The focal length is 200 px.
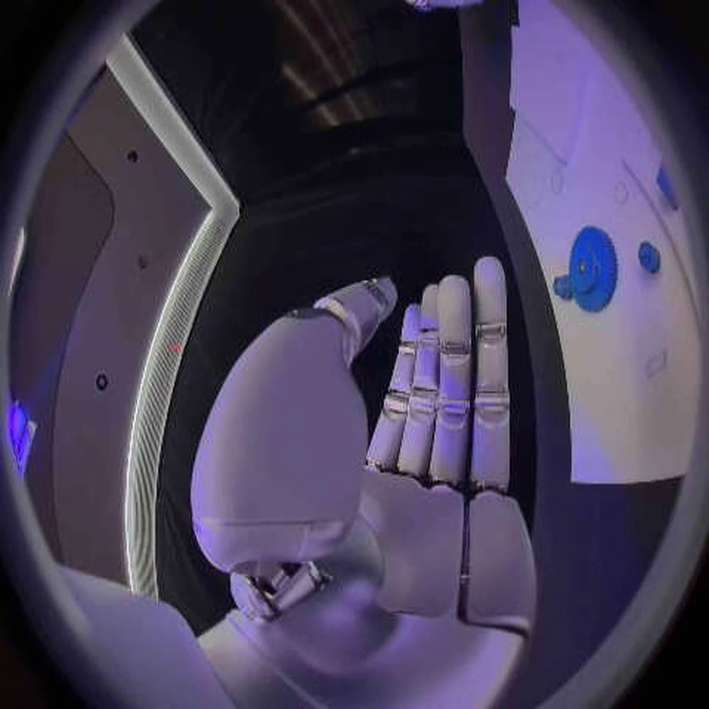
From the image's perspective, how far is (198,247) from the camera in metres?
0.98

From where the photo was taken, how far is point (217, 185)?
1022mm

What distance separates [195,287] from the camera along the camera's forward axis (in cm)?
98.9

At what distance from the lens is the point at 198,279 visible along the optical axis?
1.00 meters

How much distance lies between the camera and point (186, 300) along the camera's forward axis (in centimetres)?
95.0
